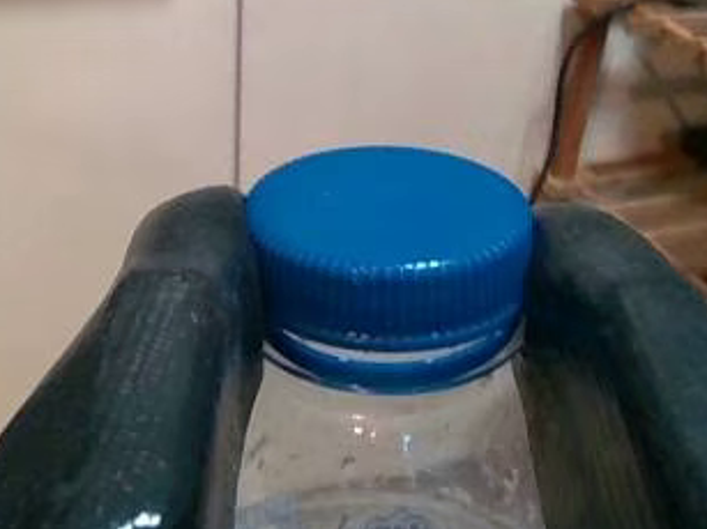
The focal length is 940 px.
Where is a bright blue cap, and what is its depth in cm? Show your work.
Position in the image: (397, 249)
Edge pixels: (261, 269), (526, 269)
Size in the image = 526 - 261 = 265 px
Physical size: about 2.4 cm
Depth = focal length * physical size / size in the image = 940 * 2.4 / 265 = 8.5 cm
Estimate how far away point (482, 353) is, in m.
0.084
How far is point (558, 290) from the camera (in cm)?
8.0
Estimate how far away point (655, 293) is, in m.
0.073
